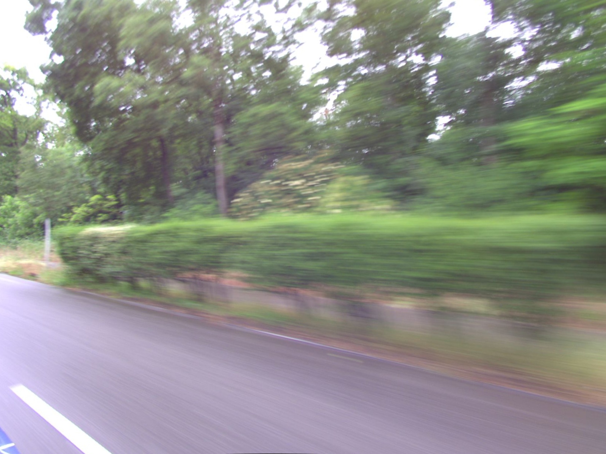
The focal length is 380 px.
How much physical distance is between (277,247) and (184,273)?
8.86 feet

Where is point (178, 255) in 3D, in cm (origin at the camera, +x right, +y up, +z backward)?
(-246, -55, -729)

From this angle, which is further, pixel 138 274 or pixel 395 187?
pixel 395 187

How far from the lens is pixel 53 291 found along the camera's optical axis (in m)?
10.4

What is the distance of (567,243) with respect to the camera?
3682 millimetres

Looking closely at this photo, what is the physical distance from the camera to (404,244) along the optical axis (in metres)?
4.64

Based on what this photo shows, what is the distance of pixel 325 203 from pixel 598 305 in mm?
9219

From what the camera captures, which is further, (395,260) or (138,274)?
(138,274)

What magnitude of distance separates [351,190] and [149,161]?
14195 millimetres

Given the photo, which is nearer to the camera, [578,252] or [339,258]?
[578,252]

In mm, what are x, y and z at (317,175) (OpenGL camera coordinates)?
(526, 1870, -14107)

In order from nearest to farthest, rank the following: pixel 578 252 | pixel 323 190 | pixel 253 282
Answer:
pixel 578 252
pixel 253 282
pixel 323 190

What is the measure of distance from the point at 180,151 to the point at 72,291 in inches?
712

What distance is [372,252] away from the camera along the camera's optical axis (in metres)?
4.89

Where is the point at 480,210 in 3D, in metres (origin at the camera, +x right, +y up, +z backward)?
(4.80, 0.43, -10.65)

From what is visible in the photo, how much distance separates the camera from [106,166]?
1848 cm

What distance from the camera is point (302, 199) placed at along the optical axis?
14.1m

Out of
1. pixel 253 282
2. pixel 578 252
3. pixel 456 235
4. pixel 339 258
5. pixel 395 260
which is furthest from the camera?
pixel 253 282

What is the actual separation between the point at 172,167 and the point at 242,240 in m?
19.5

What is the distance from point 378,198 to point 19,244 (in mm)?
28450

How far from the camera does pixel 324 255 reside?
5282 mm

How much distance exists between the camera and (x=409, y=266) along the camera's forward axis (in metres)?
4.59

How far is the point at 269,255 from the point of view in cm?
583
